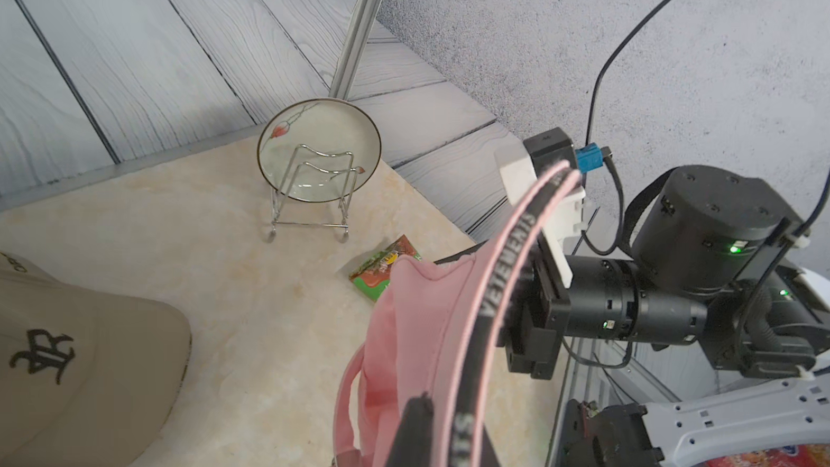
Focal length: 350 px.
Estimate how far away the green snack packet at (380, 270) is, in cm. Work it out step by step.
True span ≈ 11.0 cm
Edges: (360, 290), (410, 244)
Span in pixels = √((410 − 360)² + (290 − 244)²) = 68 px
Depth = focal length × true span / span in pixels = 350 × 11.0 / 68 = 56.6 cm
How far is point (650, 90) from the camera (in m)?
0.57
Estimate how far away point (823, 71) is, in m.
0.47
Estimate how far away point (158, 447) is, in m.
0.33
